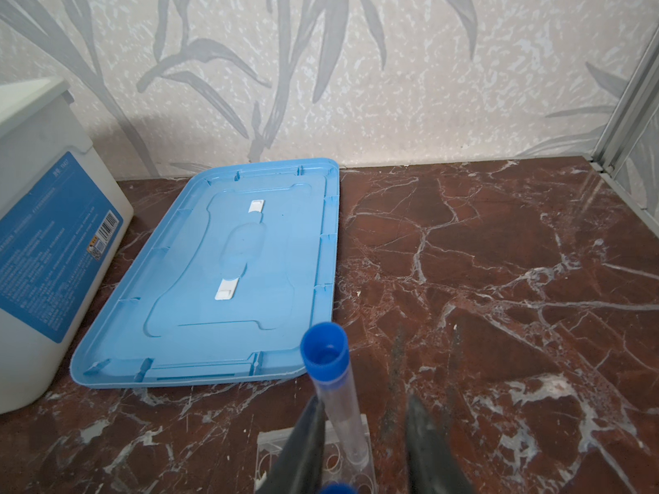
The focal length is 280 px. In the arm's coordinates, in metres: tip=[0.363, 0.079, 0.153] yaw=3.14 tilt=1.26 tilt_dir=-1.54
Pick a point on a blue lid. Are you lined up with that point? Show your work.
Blue lid: at (323, 345)
Spot straight below the gripper: (380, 482)
Offset right in the image ≈ -0.009 m
Offset up in the image ≈ 0.013 m
Image right, in the arm's axes = (cos(yaw), sin(yaw)) = (cos(3.14), sin(3.14)) = (-1.000, 0.002)
Image up, in the arm's axes = (-sin(yaw), cos(yaw)) = (-0.002, -1.000)
Move = offset right · image right + offset up · image up = -0.009 · (-1.000, 0.002) + 0.013 · (-0.002, -1.000) = (0.009, -0.013) m
Goal = tip + move = (0.363, 0.079) + (0.009, -0.013) = (0.372, 0.066) m
Length of the move = √(0.009² + (-0.013)²) = 0.016 m
Lined up (within 0.02 m)? 0.016 < 0.02, so yes
